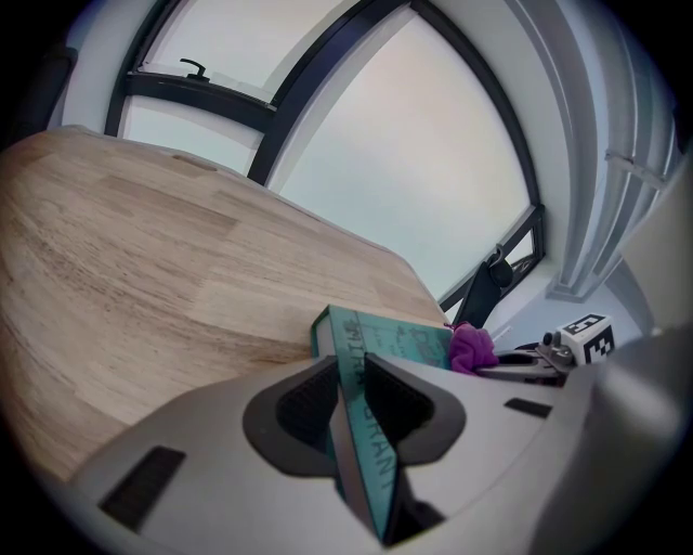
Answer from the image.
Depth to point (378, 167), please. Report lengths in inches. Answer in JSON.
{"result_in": 25.2}
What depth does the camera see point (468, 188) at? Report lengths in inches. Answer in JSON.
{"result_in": 28.5}
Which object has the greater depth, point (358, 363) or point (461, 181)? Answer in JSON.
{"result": "point (461, 181)"}
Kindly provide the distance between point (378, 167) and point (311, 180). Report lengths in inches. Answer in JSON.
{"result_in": 11.9}
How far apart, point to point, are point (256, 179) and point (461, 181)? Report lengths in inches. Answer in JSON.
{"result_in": 38.6}
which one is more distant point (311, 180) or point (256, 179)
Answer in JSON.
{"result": "point (311, 180)"}
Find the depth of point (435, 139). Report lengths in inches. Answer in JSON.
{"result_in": 22.1}
